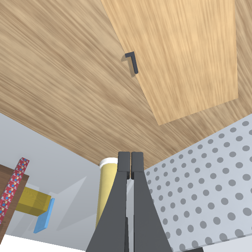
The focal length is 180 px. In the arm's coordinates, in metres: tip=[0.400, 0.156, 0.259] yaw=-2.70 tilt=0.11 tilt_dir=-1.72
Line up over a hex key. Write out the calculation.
Hex key: pixel (133, 61)
Spot straight below the gripper: (123, 38)
Error right in the picture ~ 0.022 m
Error up in the picture ~ -0.045 m
Picture right, in the arm's axes = (cos(yaw), sin(yaw)) = (cos(-2.70), sin(-2.70)) = (-0.904, -0.427)
Picture up, in the arm's axes = (-sin(yaw), cos(yaw)) = (0.427, -0.904)
Move = error right * picture right + error up * picture up = 0.022 * (-0.904, -0.427) + (-0.045) * (0.427, -0.904) = (-0.039, 0.031) m
Target = tip + move = (0.400, 0.156) + (-0.039, 0.031) = (0.361, 0.187) m
Length of the move = sqrt((-0.039)**2 + 0.031**2) = 0.050 m
Lined up to begin with (within 0.02 m)? 0.050 >= 0.02, so no
